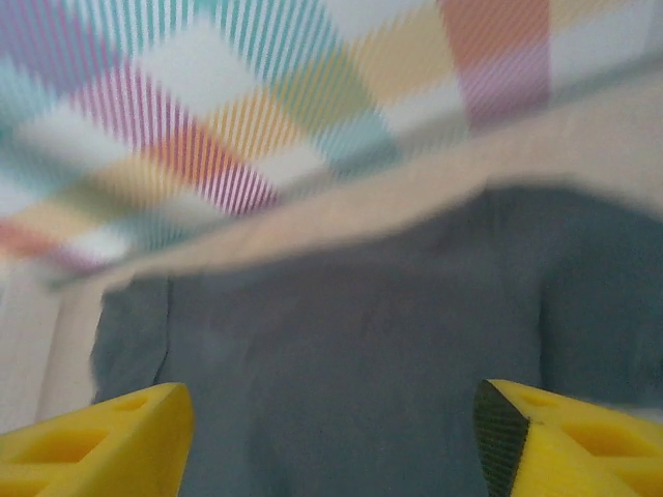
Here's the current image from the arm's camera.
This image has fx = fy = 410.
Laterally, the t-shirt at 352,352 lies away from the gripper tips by 25 mm right.
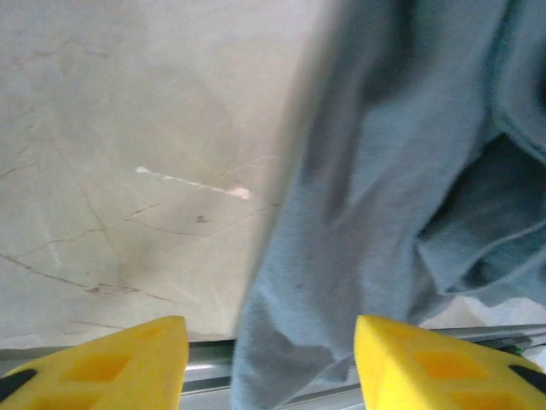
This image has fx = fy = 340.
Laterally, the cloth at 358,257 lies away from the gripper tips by 40 mm right.
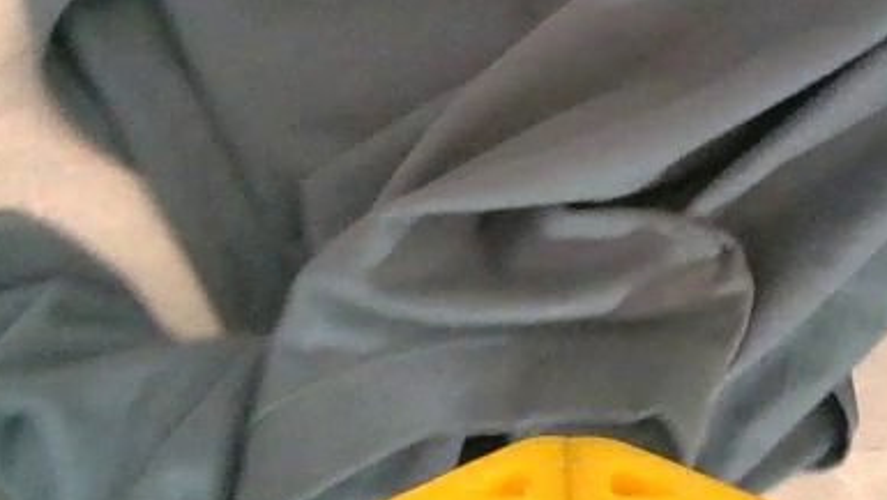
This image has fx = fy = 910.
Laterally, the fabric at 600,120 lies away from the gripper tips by 10 mm right.
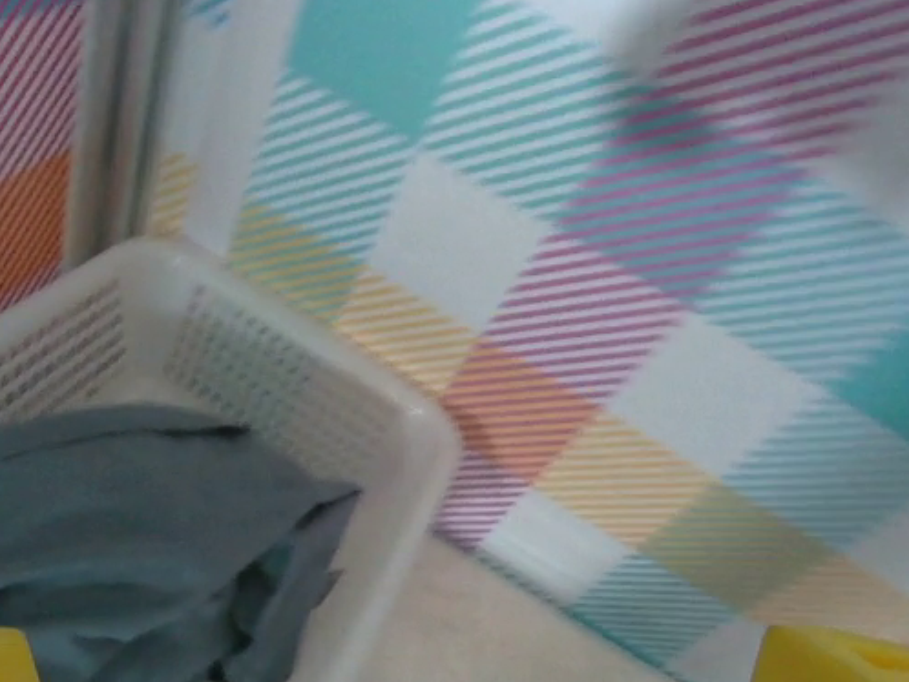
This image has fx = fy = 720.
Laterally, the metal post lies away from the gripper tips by 156 mm left.
